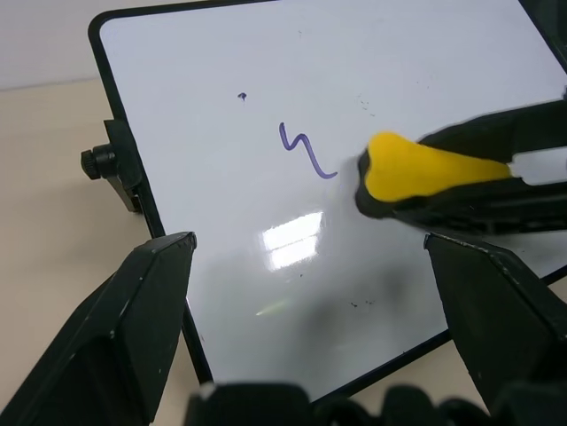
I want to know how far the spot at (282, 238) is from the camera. 15.3cm
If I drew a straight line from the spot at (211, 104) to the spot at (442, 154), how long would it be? 11.1cm
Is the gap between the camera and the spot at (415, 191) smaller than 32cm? Yes
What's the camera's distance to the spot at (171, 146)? 15.4cm
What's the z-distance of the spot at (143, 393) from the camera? 6.7cm
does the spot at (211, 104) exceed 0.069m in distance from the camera Yes
